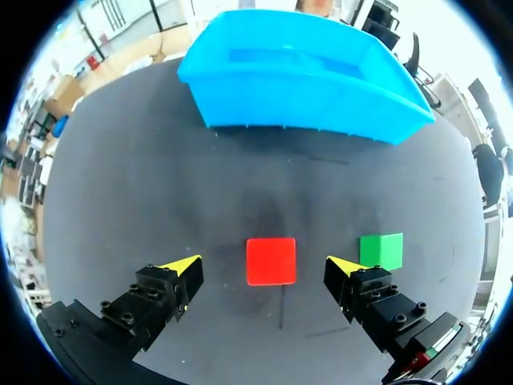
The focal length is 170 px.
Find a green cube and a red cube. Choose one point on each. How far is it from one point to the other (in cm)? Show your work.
Green cube: at (382, 251), depth ≈ 10.0 cm
Red cube: at (272, 260), depth ≈ 9.6 cm
Gap across the image ≈ 8.6 cm
Depth gap = 10.0 - 9.6 = 0.4 cm
Distance = sqrt(gap across the image^2 + depth gap^2) = sqrt(8.6^2 + 0.4^2) = 8.6 cm
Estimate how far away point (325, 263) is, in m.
0.124
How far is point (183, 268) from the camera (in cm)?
8.1
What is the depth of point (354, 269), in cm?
7.4
